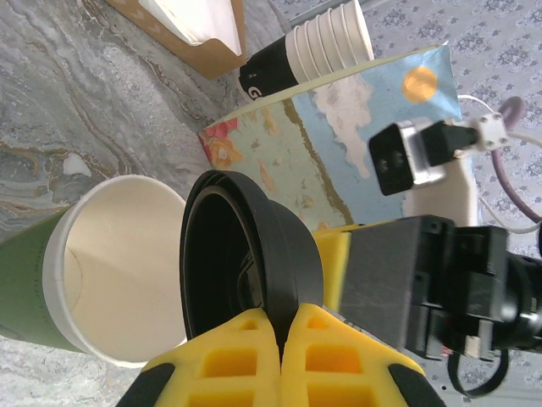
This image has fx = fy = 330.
camera depth of point (168, 239):
8.1 inches
closer to camera (point (501, 294) vs point (86, 387)):
Point (501, 294)
viewer distance to point (494, 308):
5.7 inches
viewer distance to point (277, 264):
3.3 inches
point (395, 119) range from camera:
11.9 inches
point (86, 387) distance from point (494, 308):
10.0 inches
point (388, 214) depth value:
12.5 inches
point (277, 264) / point (388, 214) distance:
10.1 inches
